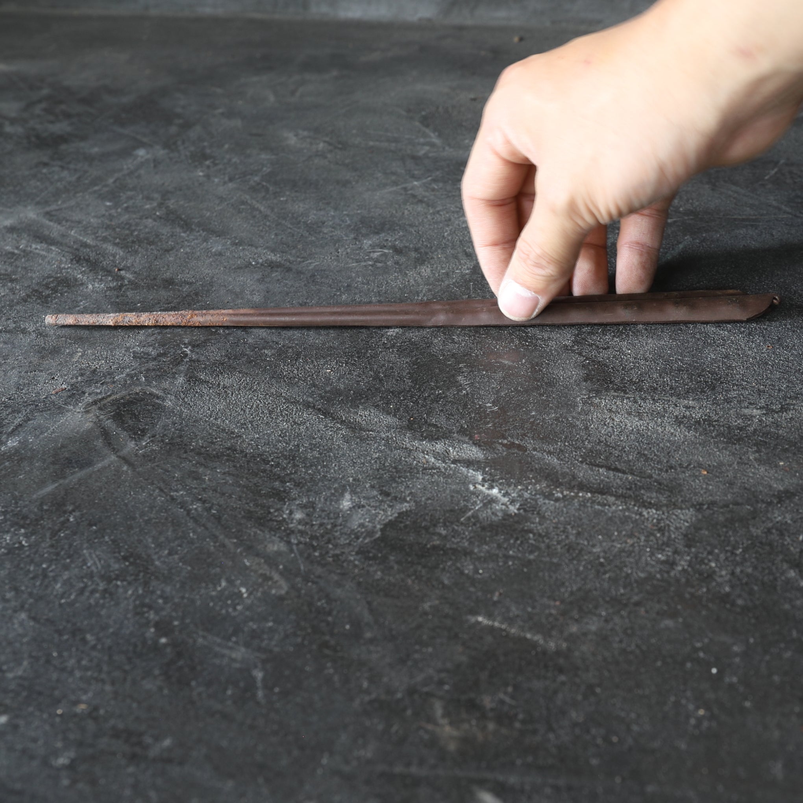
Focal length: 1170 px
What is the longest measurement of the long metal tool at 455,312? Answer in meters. 0.290 m
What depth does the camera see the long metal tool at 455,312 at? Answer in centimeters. 47.3 cm
